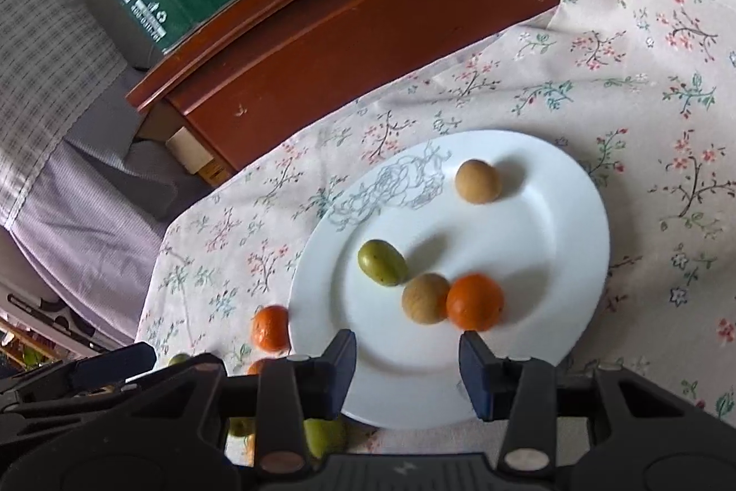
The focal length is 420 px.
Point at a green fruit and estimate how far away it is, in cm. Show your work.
Location: (382, 262)
Edges: (369, 277), (396, 250)
Size in pixels = √((396 - 369)² + (277 - 250)²) = 38 px
Physical size ≈ 2.3 cm
Distance = focal length · physical size / size in pixels = 420 · 2.3 / 38 = 25.4 cm
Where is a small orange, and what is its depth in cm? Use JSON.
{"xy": [474, 303], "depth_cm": 19.3}
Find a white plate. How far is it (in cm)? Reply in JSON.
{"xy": [566, 213], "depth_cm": 21.7}
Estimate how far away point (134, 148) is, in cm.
53.4
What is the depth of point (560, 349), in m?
0.173
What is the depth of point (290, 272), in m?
0.315
